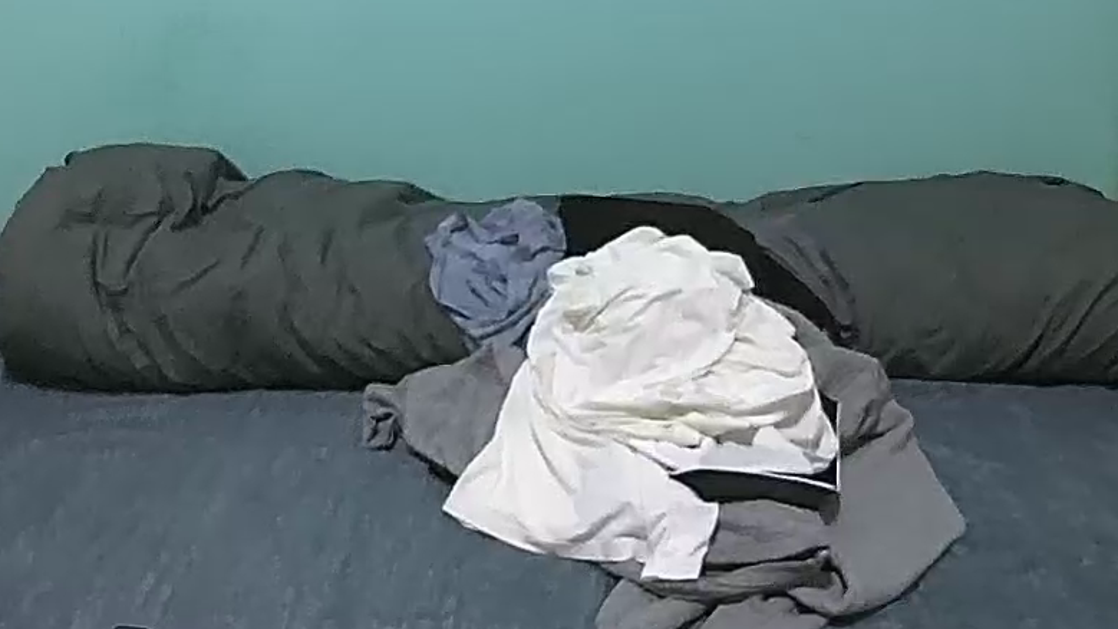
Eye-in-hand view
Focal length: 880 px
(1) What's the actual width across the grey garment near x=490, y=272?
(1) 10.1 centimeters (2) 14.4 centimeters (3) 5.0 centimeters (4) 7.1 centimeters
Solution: (2) 14.4 centimeters
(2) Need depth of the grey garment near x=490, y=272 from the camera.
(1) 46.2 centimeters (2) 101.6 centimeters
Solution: (2) 101.6 centimeters
